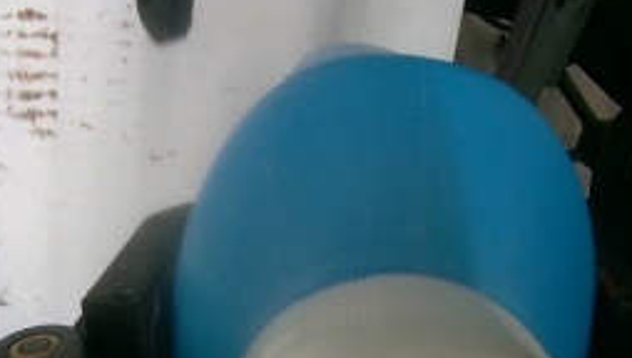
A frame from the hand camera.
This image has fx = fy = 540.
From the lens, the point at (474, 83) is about 8.2 centimetres away.
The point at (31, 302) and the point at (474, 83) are 34.5 centimetres apart.
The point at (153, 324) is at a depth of 7.6 centimetres.
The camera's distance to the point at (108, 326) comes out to 7.2 centimetres.
